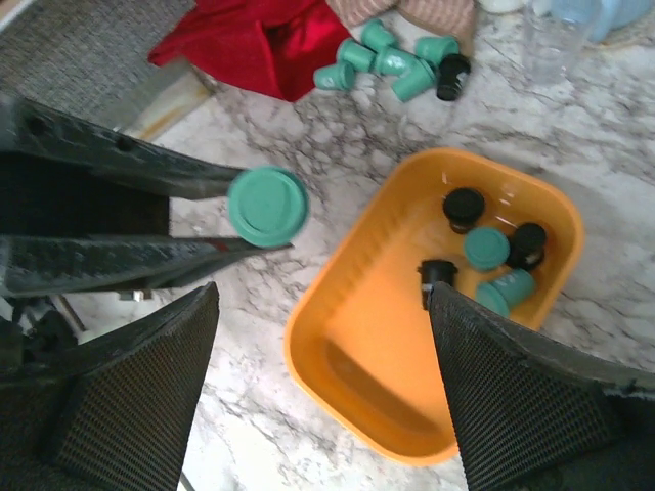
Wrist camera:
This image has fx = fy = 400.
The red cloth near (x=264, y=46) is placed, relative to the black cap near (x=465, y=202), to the left in this shot.
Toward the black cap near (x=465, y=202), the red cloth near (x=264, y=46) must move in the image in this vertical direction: down.
